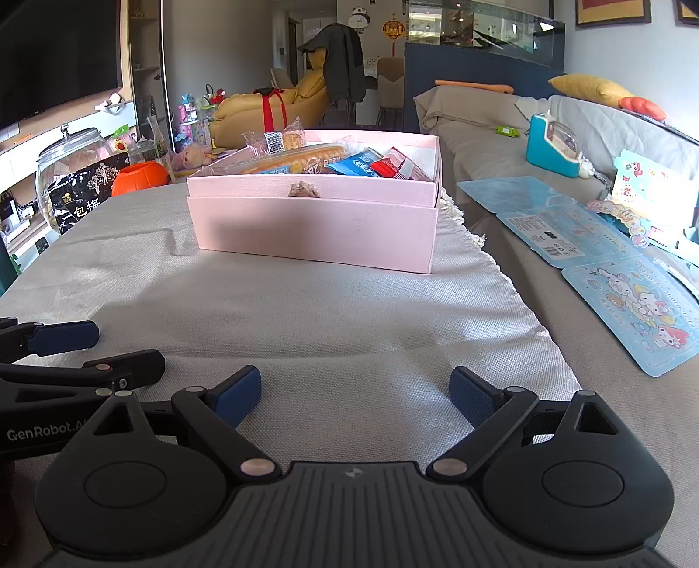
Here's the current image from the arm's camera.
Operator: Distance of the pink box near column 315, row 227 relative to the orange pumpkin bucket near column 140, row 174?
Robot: about 580 millimetres
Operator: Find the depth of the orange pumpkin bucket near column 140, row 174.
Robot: about 550 millimetres
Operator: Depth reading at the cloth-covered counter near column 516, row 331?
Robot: about 174 millimetres
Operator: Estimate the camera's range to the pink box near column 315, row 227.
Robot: about 223 millimetres
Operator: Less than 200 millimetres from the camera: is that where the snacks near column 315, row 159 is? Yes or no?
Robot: no
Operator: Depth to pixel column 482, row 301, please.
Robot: about 199 millimetres
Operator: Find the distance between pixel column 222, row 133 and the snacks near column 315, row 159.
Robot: about 1641 millimetres
